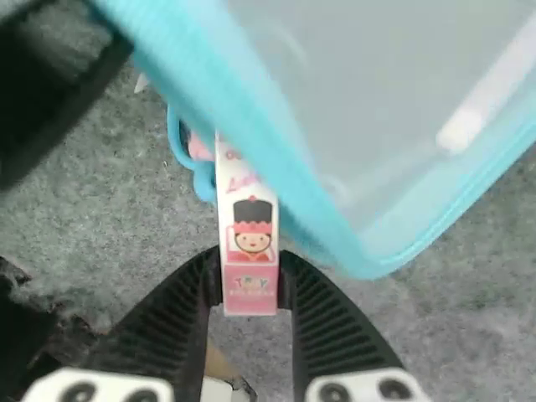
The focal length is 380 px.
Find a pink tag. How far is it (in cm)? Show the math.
Location: (248, 211)
Endpoints: (219, 225), (277, 222)
Size in the image = √((277 − 219)² + (225 − 222)²) = 58 px
Actual size ≈ 1.6 cm
Depth = focal length × actual size ÷ size in the image = 380 × 1.6 ÷ 58 = 10.5 cm
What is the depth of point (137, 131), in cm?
18.5
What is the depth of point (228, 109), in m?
0.080
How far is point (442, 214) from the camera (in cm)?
13.8
